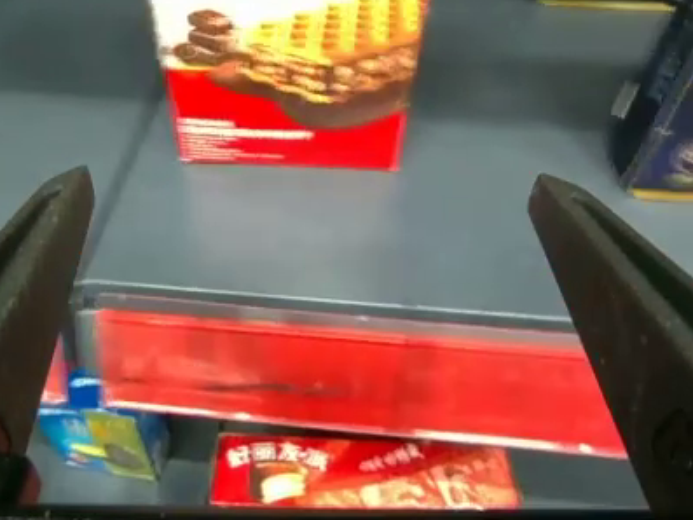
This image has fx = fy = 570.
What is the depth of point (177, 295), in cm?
21.5
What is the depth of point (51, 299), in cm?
10.0
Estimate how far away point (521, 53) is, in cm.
33.3
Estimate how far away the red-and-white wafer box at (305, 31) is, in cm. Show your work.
True size ~ 10.2 cm
Edge pixels: (154, 31), (423, 31)
Apparent size = 423 - 154 = 269 px
Depth = focal length * true size / apparent size = 570 * 10.2 / 269 = 21.6 cm
